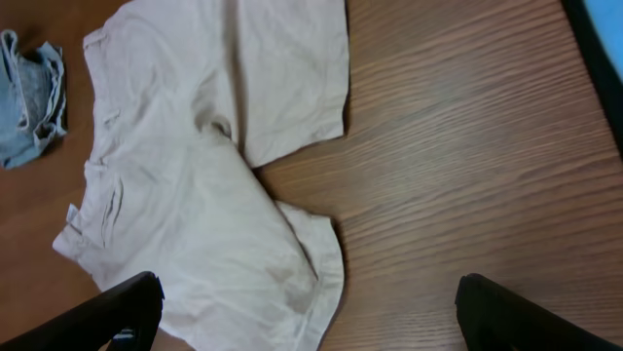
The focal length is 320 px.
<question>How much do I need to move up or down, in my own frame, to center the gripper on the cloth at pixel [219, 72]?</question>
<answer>Offset is 0.016m up.</answer>
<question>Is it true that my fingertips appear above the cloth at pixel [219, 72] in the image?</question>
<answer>No.</answer>
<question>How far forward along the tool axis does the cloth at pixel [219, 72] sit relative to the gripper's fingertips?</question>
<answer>0.398m in the pointing direction.</answer>
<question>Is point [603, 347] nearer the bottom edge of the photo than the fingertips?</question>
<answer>Yes.</answer>
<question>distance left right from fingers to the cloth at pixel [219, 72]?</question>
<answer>Just about 0.130m to the left.</answer>
